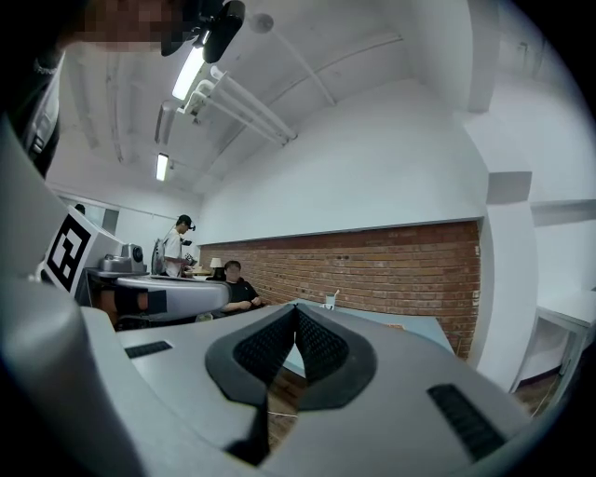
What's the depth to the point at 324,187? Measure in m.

1.27

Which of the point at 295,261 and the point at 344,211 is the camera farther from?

point at 295,261

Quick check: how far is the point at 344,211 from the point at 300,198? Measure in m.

0.51

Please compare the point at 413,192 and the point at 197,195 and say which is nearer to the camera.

point at 413,192

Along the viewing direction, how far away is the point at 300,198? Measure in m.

1.44

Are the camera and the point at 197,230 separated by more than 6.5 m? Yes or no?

no

